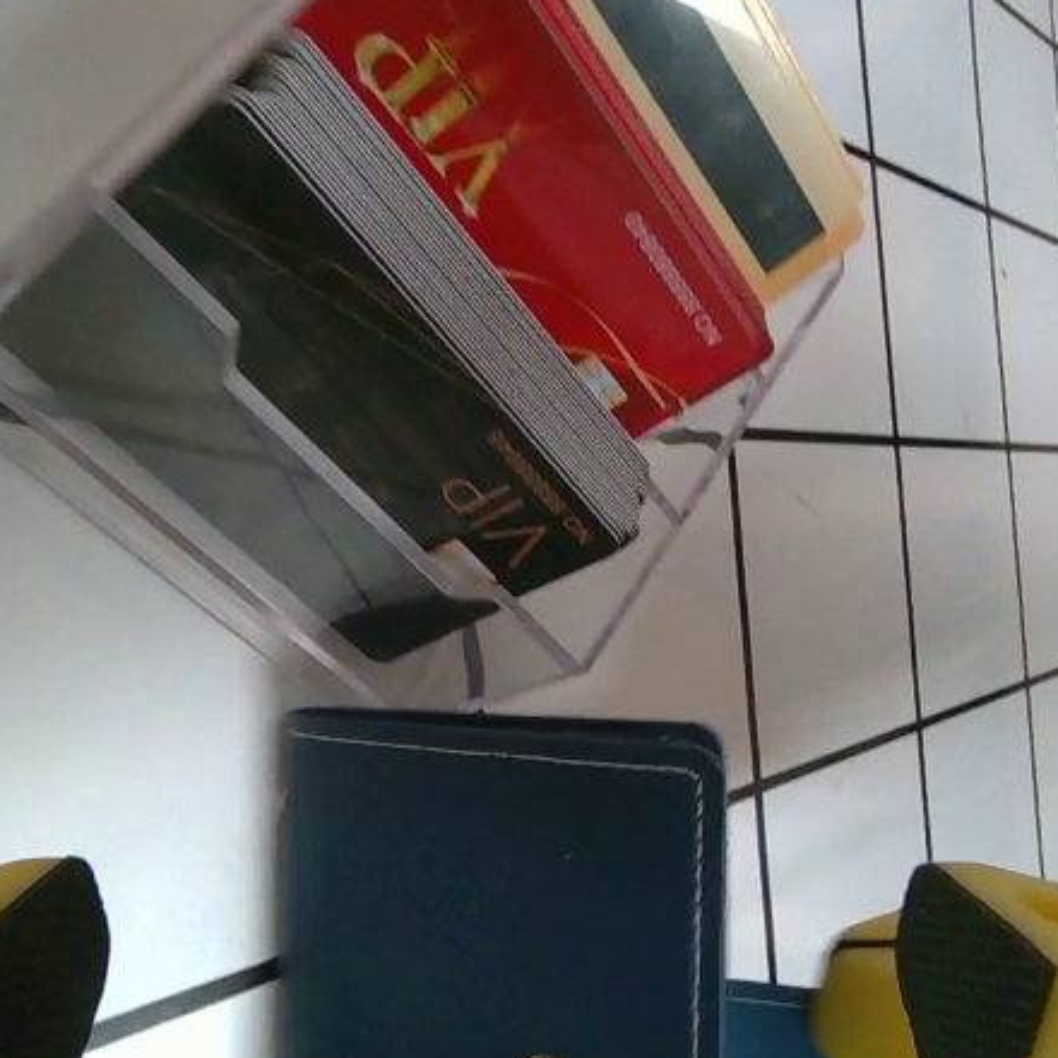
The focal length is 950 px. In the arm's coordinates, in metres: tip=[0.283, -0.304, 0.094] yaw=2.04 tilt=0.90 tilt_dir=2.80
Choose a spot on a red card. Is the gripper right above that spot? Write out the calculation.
Red card: pixel (542, 167)
Going straight down, the gripper lands at: (151, 805)
Gap right in the image ≈ 0.032 m
Gap up in the image ≈ 0.098 m
Image right, in the arm's axes = (cos(yaw), sin(yaw)) = (cos(2.04), sin(2.04)) = (-0.452, 0.892)
Image up, in the arm's axes = (-sin(yaw), cos(yaw)) = (-0.892, -0.452)
Move = gap right × image right + gap up × image up = 0.032 × (-0.452, 0.892) + 0.098 × (-0.892, -0.452) = (-0.102, -0.016) m
Goal = tip + move = (0.283, -0.304) + (-0.102, -0.016) = (0.181, -0.320) m
Length of the move = √((-0.102)² + (-0.016)²) = 0.103 m
Lined up (within 0.02 m)? 0.103 ≥ 0.02, so no
